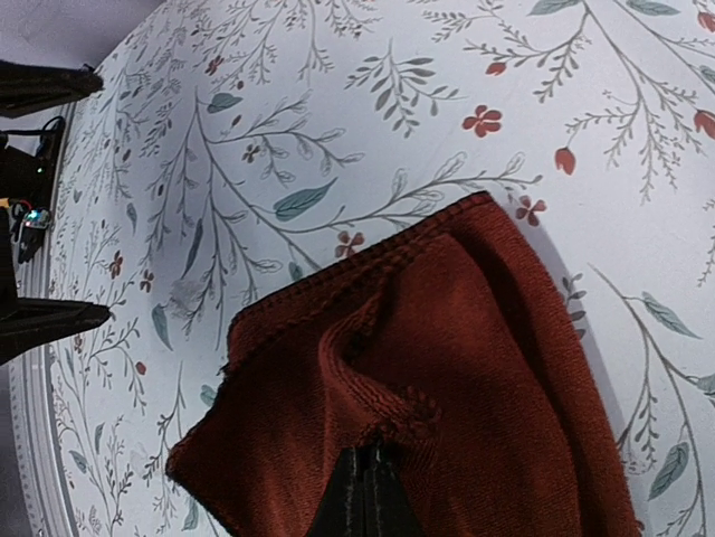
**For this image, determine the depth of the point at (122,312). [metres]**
0.219 metres

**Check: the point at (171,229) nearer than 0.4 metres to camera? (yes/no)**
yes

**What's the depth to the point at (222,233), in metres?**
0.194 metres

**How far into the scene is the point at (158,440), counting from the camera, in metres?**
0.182 metres

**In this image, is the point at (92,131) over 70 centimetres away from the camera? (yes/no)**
no

